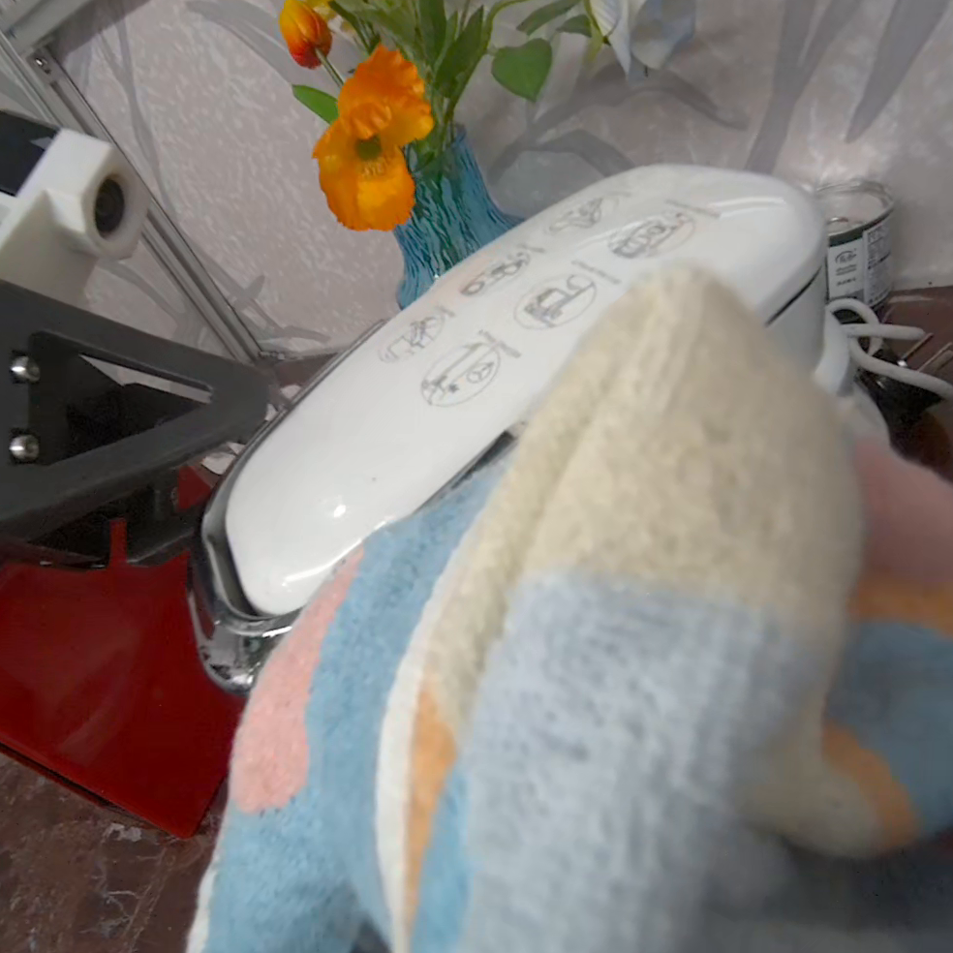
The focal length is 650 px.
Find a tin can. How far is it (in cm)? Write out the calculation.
Pixel: (853, 203)
Edge pixels: (853, 182), (866, 303)
Size in the image = sqrt((866 - 853)^2 + (303 - 182)^2) = 122 px
Physical size: about 8.1 cm
Depth = focal length * physical size / size in the image = 650 * 8.1 / 122 = 43.2 cm
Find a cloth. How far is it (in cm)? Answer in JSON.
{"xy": [628, 717], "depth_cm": 5.0}
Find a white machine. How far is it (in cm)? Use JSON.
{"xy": [434, 389], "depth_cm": 17.7}
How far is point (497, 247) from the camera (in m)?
0.224
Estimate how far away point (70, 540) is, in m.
0.216
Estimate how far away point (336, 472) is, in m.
0.175
